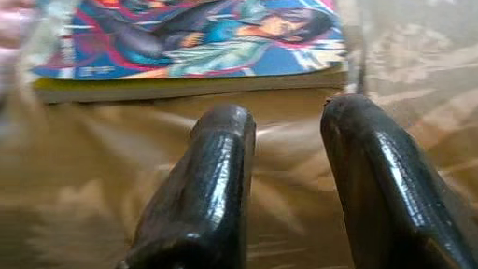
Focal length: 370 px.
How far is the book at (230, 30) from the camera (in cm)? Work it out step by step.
Real size ≈ 20.8 cm
Edges: (58, 42), (339, 23)
Size in pixels = sqrt((339 - 58)^2 + (42 - 23)^2) = 282 px
Depth = focal length * real size / size in pixels = 370 * 20.8 / 282 = 27.3 cm
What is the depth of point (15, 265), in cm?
28.5
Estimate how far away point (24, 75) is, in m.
0.26
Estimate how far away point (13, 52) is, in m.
0.27
